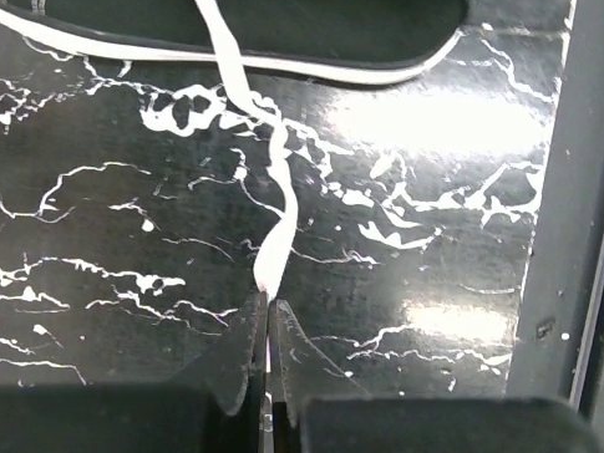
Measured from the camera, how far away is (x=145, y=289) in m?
0.260

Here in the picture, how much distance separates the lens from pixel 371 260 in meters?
0.250

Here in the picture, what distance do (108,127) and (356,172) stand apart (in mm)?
131

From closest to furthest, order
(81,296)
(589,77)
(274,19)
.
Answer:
(274,19), (589,77), (81,296)

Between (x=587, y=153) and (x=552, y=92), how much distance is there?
0.112 feet

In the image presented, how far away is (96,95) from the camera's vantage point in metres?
0.250

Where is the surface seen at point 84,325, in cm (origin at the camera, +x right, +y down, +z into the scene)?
(-12.3, 5.6, 26.4)

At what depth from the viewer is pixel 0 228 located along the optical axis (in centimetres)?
26.1

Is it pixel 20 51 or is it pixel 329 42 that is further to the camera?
pixel 20 51

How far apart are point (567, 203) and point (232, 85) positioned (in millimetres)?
174

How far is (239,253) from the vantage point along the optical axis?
254mm

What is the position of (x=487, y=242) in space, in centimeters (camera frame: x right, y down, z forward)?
(9.2, 0.8, 24.5)

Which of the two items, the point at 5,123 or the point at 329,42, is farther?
the point at 5,123

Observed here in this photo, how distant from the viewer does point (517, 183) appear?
241mm

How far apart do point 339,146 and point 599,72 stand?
125mm

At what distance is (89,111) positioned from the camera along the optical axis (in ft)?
0.824

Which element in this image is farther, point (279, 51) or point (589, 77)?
point (589, 77)

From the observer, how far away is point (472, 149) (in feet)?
0.790

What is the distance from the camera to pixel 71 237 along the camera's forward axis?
0.850ft

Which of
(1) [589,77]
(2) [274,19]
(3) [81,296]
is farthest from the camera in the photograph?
(3) [81,296]

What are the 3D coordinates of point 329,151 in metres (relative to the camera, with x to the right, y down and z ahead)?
(0.013, -0.037, 0.245)

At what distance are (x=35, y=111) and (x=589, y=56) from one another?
0.909 ft

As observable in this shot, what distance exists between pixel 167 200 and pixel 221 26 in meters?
0.091
